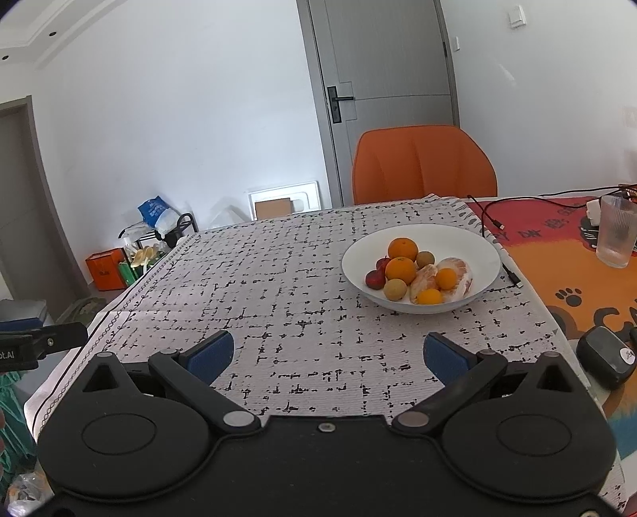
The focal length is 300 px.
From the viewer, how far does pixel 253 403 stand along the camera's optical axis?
9.85 inches

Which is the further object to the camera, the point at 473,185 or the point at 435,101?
the point at 435,101

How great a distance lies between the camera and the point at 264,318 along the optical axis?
1.202ft

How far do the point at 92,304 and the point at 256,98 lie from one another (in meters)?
2.152

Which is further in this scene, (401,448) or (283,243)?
(283,243)

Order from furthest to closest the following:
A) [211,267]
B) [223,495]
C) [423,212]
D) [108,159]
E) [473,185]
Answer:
[108,159] > [473,185] > [423,212] > [211,267] > [223,495]

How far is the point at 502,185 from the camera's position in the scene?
4.117 ft

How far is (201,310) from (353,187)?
58.2 centimetres

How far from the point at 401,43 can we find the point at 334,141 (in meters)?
0.788

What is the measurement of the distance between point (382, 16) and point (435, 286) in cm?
183.8

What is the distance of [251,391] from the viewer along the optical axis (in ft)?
0.868

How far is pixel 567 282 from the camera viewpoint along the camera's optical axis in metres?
0.320

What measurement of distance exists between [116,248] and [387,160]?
2.313 m

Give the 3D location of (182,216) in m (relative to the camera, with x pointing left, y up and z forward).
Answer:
(0.998, 0.324, 1.854)

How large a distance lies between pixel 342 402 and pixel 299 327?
12.0 cm

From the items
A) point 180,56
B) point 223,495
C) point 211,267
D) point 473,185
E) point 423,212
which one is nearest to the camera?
point 223,495

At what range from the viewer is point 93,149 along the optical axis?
1720mm

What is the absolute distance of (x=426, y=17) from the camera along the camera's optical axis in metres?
1.294

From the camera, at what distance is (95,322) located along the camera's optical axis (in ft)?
1.339

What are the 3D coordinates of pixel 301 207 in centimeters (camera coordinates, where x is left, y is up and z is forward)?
(17.2, 36.4, 192.6)

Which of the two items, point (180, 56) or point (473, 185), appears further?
point (180, 56)

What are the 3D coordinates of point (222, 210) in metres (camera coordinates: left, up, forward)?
(0.746, 0.375, 1.984)

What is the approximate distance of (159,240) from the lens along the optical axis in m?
1.928
